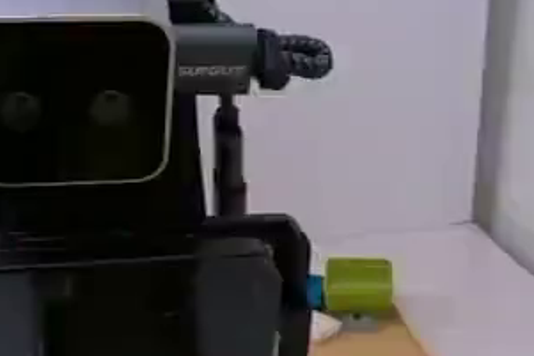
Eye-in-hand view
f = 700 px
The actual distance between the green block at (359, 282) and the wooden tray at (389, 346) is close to 6.7 cm.
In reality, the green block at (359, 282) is 6.3 cm wide.
